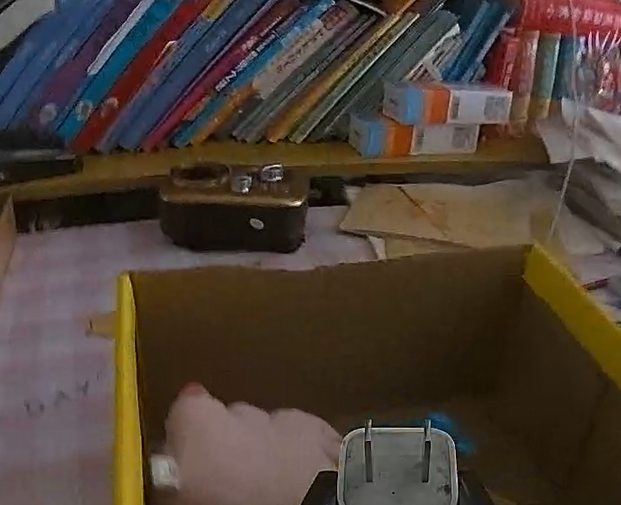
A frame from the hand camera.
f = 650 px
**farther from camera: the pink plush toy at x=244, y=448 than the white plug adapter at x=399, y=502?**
yes

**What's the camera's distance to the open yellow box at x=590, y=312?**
roughly 0.312m

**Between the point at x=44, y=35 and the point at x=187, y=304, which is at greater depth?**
the point at x=44, y=35

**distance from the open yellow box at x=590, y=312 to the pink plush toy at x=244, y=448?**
roughly 0.187m

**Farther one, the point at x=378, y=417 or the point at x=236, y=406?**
the point at x=378, y=417

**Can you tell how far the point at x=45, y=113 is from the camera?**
roughly 0.651m

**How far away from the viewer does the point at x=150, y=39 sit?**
roughly 0.649m

